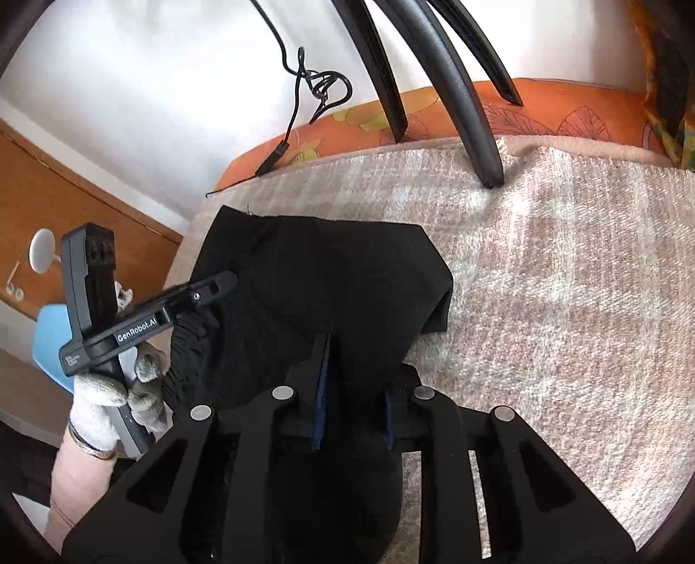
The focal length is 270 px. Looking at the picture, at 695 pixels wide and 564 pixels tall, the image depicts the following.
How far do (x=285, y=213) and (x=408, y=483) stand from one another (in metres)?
0.208

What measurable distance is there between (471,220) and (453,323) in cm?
5.0

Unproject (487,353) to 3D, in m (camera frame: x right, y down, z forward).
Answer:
(0.054, 0.030, 0.091)

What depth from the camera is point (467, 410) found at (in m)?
0.072

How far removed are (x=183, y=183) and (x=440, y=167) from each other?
34.88 inches

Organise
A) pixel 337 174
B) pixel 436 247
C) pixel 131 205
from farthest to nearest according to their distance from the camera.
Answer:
pixel 131 205
pixel 337 174
pixel 436 247

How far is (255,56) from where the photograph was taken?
0.688ft

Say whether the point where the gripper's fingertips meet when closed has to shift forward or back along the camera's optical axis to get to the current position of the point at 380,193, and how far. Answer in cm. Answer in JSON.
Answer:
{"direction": "forward", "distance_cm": 3.1}

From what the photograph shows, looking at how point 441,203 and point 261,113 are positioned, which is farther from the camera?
point 261,113

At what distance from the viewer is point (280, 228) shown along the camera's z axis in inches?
7.31

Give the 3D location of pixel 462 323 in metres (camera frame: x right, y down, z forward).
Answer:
(0.047, 0.020, 0.102)

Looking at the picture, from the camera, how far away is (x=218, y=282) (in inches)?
6.94

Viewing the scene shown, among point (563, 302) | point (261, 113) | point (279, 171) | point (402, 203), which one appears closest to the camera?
point (563, 302)

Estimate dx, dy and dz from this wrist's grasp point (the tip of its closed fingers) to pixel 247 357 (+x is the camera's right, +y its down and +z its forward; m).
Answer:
(-0.064, 0.016, 0.027)

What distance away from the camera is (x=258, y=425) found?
61 millimetres

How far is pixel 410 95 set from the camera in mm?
202

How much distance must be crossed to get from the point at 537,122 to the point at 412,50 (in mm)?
95

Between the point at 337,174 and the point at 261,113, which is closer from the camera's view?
the point at 337,174

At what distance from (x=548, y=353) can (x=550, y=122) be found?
5.41 inches

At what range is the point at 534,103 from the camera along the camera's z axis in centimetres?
12.1

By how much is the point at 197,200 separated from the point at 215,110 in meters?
0.655

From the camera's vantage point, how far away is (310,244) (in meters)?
0.163

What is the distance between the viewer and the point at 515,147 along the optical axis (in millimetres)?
114

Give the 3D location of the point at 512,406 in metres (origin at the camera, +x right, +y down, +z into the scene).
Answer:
(0.061, 0.048, 0.077)

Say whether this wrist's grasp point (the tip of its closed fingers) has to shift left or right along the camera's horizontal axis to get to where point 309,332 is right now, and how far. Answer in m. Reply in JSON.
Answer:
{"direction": "left", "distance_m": 0.021}

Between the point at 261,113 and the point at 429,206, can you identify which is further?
the point at 261,113

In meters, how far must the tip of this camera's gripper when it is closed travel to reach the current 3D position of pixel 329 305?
0.024
